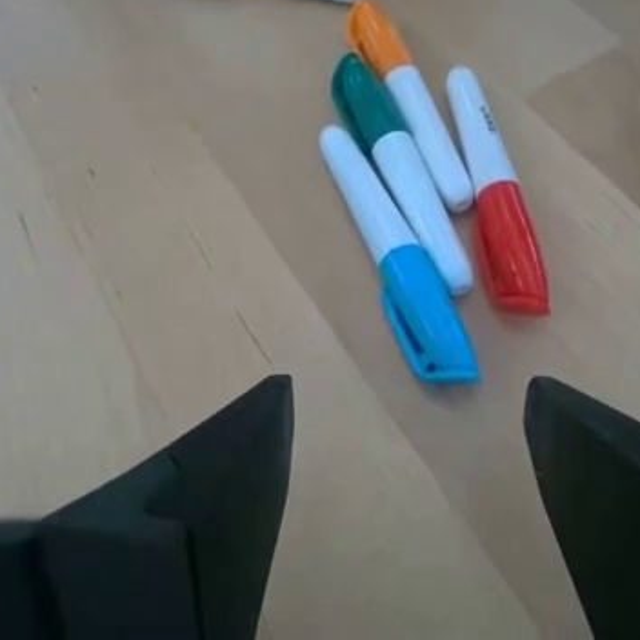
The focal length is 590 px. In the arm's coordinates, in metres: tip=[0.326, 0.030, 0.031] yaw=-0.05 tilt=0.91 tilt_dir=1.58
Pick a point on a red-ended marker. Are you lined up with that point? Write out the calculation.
Red-ended marker: pixel (513, 273)
Going straight down, the gripper lands at: (414, 462)
Offset right in the image ≈ 0.027 m
Offset up in the image ≈ 0.044 m
Image right, in the arm's axes = (cos(yaw), sin(yaw)) = (cos(-0.05), sin(-0.05)) = (0.999, -0.050)
Image up, in the arm's axes = (-sin(yaw), cos(yaw)) = (0.050, 0.999)
Move = offset right · image right + offset up · image up = 0.027 · (0.999, -0.050) + 0.044 · (0.050, 0.999) = (0.029, 0.043) m
New position = tip + move = (0.326, 0.030) + (0.029, 0.043) = (0.355, 0.073) m
Distance to move = √(0.029² + 0.043²) = 0.052 m
Lined up (within 0.02 m)? 0.052 ≥ 0.02, so no
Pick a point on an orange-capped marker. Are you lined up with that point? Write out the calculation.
Orange-capped marker: pixel (371, 33)
Going straight down, the gripper lands at: (414, 462)
Offset right in the image ≈ -0.008 m
Offset up in the image ≈ 0.135 m
Image right, in the arm's axes = (cos(yaw), sin(yaw)) = (cos(-0.05), sin(-0.05)) = (0.999, -0.050)
Image up, in the arm's axes = (-sin(yaw), cos(yaw)) = (0.050, 0.999)
Move = offset right · image right + offset up · image up = -0.008 · (0.999, -0.050) + 0.135 · (0.050, 0.999) = (-0.001, 0.135) m
New position = tip + move = (0.326, 0.030) + (-0.001, 0.135) = (0.325, 0.165) m
Distance to move = √((-0.001)² + 0.135²) = 0.135 m
Lined up (within 0.02 m)? 0.135 ≥ 0.02, so no
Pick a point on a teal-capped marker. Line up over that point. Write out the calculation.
Teal-capped marker: pixel (364, 100)
Going straight down, the gripper lands at: (414, 462)
Offset right in the image ≈ -0.010 m
Offset up in the image ≈ 0.105 m
Image right, in the arm's axes = (cos(yaw), sin(yaw)) = (cos(-0.05), sin(-0.05)) = (0.999, -0.050)
Image up, in the arm's axes = (-sin(yaw), cos(yaw)) = (0.050, 0.999)
Move = offset right · image right + offset up · image up = -0.010 · (0.999, -0.050) + 0.105 · (0.050, 0.999) = (-0.005, 0.105) m
New position = tip + move = (0.326, 0.030) + (-0.005, 0.105) = (0.321, 0.135) m
Distance to move = √((-0.005)² + 0.105²) = 0.105 m
Lined up before the move (within 0.02 m)? 0.105 ≥ 0.02, so no
